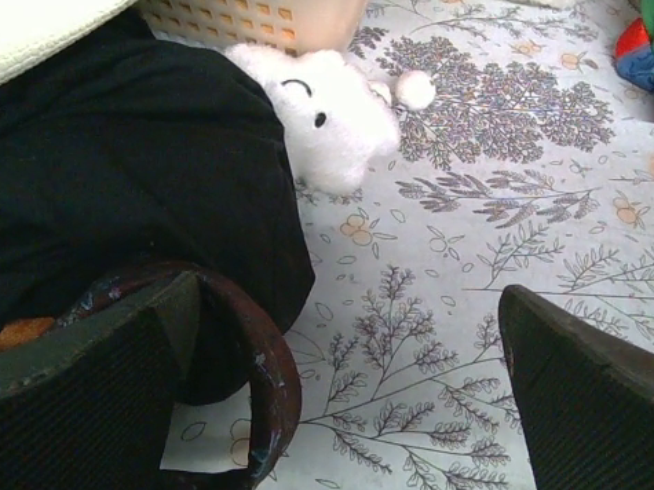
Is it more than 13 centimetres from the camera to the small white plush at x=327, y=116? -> Yep.
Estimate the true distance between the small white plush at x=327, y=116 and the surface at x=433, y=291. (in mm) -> roughly 100 millimetres
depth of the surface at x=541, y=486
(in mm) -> Somewhere near 116 millimetres.
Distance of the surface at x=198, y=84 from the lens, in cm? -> It's roughly 19.5 centimetres from the lens.
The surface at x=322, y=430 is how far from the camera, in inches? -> About 9.1 inches from the camera.
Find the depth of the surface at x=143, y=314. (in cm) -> The depth is 11.6 centimetres.
